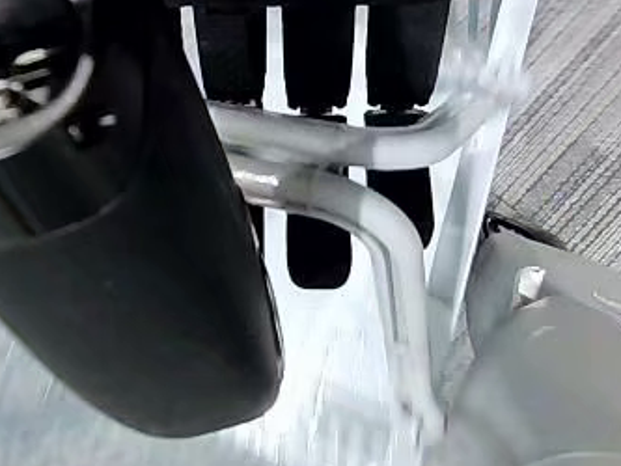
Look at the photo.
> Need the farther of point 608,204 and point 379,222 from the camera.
point 608,204
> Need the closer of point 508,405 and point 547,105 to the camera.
point 508,405
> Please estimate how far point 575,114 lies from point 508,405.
approx. 465 mm
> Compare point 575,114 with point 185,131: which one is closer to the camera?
point 185,131
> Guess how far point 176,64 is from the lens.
approx. 58 mm
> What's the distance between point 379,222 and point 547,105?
approx. 564 mm
